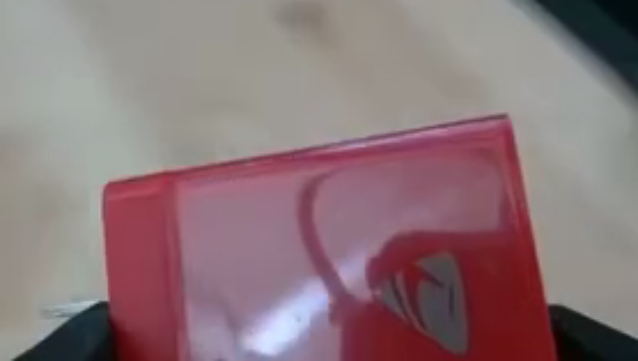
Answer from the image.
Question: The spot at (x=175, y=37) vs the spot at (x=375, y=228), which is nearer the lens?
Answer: spot at (x=375, y=228)

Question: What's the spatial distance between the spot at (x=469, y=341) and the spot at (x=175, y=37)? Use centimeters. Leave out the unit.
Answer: 32.6

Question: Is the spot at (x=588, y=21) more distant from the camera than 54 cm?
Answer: no

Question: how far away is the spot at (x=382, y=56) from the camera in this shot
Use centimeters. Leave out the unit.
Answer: 36.4

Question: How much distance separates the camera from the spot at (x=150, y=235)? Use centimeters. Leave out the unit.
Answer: 10.0

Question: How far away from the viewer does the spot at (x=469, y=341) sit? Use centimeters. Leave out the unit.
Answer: 9.0

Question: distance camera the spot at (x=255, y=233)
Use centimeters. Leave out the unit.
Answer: 9.7

